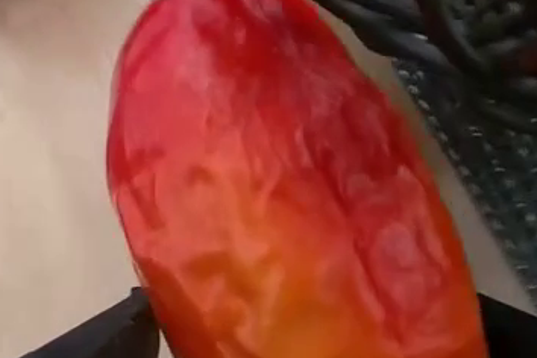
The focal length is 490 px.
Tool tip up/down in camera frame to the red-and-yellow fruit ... Up.
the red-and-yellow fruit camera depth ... 2.9 in.
